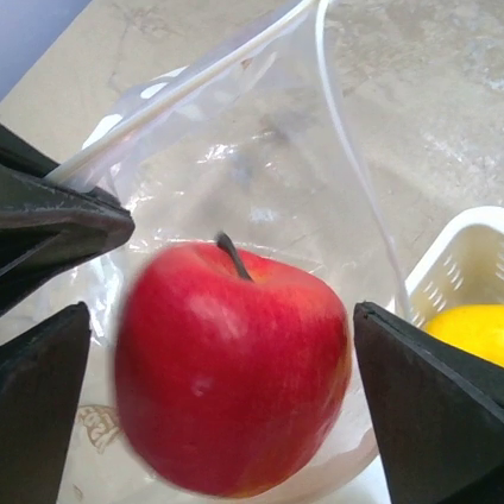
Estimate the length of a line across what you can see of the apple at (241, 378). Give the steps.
Real size: about 6.9 cm
Edge pixels: (120, 324), (334, 421)
Size in pixels = sqrt((334 - 120)^2 + (421 - 324)^2) = 235 px
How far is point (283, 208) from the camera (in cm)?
36.0
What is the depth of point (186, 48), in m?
0.449
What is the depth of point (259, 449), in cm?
13.9
